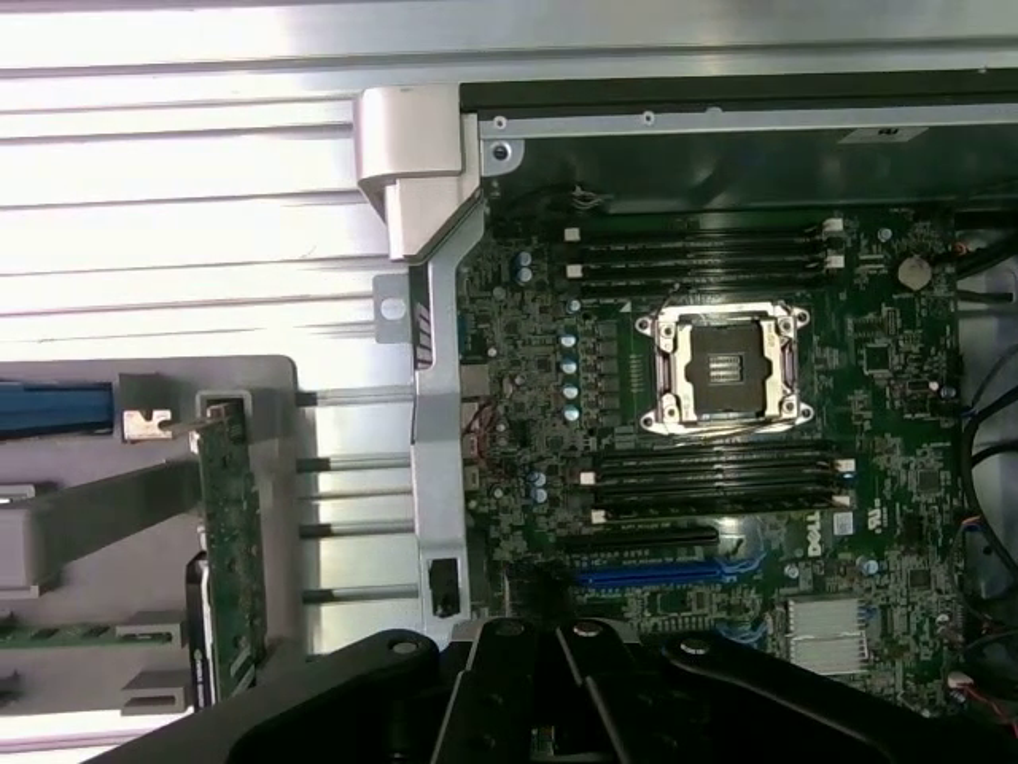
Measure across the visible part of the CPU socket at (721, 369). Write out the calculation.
True size ≈ 8.2 cm
Edge pixels: (656, 373), (798, 366)
Size in the image = √((798 − 656)² + (373 − 366)²) = 142 px
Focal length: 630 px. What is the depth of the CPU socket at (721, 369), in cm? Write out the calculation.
Distance from the camera = focal length × true size / size in the image = 630 × 8.2 / 142 = 36.4 cm
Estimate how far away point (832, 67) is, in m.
0.373
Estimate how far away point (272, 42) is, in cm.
37.0
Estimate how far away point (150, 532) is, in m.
0.369
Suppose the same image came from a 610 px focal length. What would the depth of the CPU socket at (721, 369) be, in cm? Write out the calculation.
Distance from the camera = focal length × true size / size in the image = 610 × 8.2 / 142 = 35.2 cm
